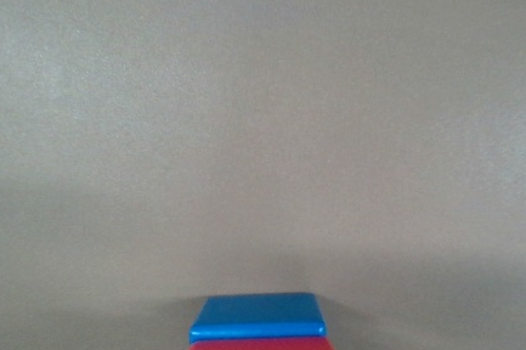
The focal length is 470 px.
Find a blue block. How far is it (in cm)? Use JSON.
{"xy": [283, 314], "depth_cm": 18.7}
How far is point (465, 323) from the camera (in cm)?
22.0
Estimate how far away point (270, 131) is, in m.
0.207
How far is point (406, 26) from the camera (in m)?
0.205
